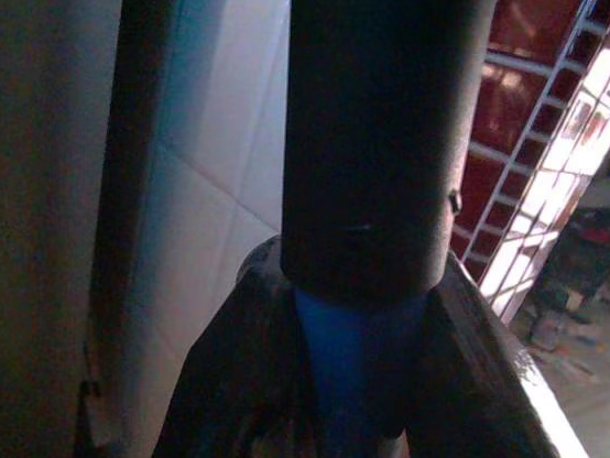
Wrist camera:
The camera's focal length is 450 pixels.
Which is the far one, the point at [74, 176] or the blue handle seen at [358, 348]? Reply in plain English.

The point at [74, 176] is farther.

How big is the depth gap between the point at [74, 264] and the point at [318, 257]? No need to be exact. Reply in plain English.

It's 38 cm farther away.

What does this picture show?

A gripper with dark fingers is close around a black and blue cylindrical object, with white and dark red tiled surfaces behind it and a cluttered floor off to the right.

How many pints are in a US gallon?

Eight pints.

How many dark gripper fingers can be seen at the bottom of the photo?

There are two dark gripper fingers.

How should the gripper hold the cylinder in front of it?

Squeeze firmly from both sides, keeping it steady.

